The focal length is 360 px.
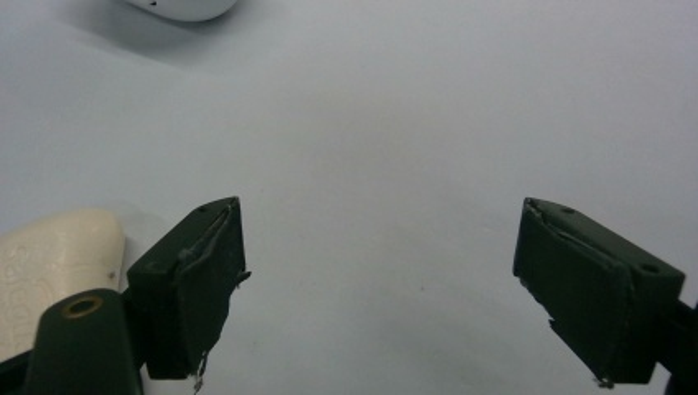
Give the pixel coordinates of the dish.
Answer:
[185,5]

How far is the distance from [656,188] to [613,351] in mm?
158

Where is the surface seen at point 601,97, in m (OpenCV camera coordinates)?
(0.149, -0.059, 0.207)

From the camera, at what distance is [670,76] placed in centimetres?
21.7

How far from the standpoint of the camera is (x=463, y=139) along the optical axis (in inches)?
7.60

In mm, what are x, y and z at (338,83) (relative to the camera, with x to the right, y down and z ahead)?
(-5, -69, 213)

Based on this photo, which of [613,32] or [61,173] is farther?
[613,32]

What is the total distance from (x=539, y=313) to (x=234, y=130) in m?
0.174

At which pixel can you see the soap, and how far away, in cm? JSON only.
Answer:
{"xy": [50, 264], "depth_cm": 13.0}

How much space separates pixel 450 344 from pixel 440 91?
13.9 centimetres

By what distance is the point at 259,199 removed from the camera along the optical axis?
0.176 meters

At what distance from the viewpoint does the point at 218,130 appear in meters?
0.198

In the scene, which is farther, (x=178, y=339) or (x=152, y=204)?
(x=152, y=204)

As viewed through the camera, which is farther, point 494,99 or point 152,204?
point 494,99

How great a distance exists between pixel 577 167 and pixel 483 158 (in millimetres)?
49

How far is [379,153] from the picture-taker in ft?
0.619

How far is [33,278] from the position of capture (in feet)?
0.414

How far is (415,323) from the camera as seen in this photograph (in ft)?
0.487

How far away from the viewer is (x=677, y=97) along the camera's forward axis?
0.209 metres
